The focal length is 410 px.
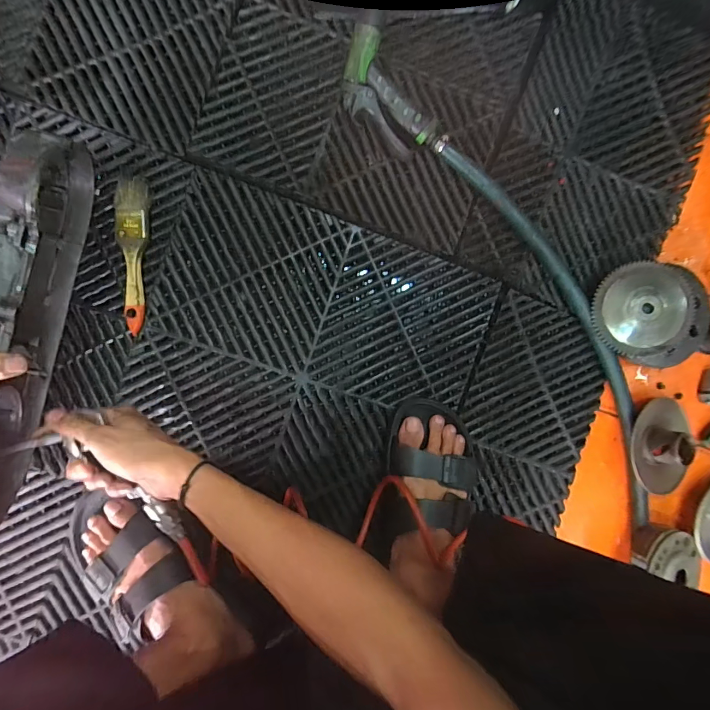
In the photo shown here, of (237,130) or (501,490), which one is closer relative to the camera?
(237,130)

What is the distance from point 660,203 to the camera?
0.537 meters

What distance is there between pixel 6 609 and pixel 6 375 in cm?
35.2

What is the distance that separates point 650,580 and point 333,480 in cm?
34.4

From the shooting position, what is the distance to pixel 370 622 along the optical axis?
11.36 inches

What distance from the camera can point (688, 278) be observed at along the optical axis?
0.511 meters

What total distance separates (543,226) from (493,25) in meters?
0.252

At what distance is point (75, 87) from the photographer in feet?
1.545

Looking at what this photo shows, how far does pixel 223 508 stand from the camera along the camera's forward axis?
0.356 m

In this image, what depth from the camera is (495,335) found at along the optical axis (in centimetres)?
53.0

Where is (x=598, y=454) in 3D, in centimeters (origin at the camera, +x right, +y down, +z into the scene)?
(32.5, 13.2, 54.1)

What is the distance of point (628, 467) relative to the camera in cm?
52.3

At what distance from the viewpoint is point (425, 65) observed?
509mm

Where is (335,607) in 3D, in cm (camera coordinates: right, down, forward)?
(-1.5, 18.7, 30.1)

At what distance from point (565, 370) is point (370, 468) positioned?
292 mm

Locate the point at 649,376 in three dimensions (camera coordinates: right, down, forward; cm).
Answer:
(40.7, 3.0, 56.1)

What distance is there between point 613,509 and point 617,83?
0.554 metres

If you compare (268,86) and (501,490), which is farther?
(501,490)

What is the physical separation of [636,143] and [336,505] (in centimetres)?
61.5

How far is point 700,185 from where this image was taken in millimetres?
573
